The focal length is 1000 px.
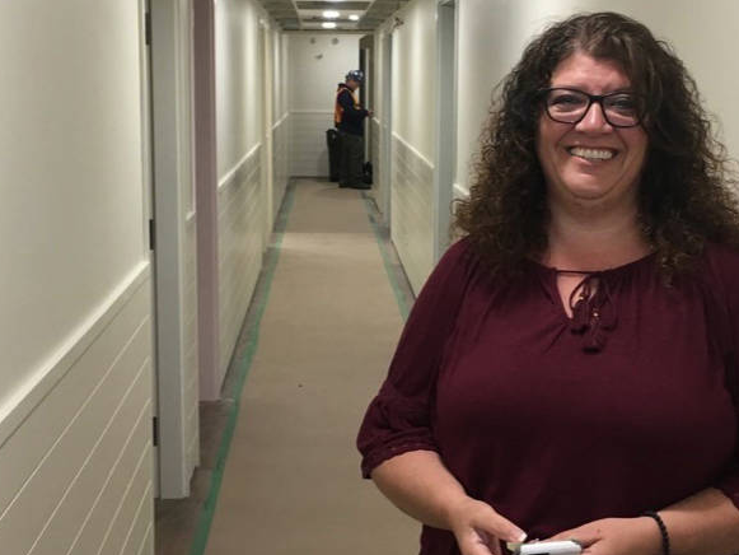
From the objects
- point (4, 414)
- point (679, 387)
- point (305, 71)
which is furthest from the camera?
point (305, 71)

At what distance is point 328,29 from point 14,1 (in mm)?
12409

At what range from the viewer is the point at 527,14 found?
364 centimetres

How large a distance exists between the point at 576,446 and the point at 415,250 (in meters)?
5.91

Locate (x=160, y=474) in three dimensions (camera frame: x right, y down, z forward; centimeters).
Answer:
(-83, 78, 393)

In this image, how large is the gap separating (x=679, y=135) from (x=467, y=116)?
367 centimetres

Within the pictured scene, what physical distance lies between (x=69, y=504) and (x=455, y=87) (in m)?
3.98

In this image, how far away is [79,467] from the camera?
7.14 feet

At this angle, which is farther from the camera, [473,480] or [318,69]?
[318,69]

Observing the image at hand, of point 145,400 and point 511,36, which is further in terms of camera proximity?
point 511,36

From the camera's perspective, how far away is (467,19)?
512cm

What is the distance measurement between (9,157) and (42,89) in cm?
26

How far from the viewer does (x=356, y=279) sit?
7.93 m

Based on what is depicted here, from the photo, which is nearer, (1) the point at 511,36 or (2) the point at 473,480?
(2) the point at 473,480

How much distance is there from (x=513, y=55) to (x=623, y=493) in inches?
109

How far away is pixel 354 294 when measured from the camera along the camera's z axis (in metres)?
7.41

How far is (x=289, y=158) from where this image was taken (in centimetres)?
1416

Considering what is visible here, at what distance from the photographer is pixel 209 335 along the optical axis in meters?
4.97

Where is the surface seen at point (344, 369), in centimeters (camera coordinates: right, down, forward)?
(-14, 52, 560)

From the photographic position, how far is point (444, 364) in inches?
58.6

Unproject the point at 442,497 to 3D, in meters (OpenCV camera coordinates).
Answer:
(0.10, 0.31, 1.40)

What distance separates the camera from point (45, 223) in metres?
1.91

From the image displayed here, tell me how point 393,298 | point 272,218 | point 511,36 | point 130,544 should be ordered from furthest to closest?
1. point 272,218
2. point 393,298
3. point 511,36
4. point 130,544
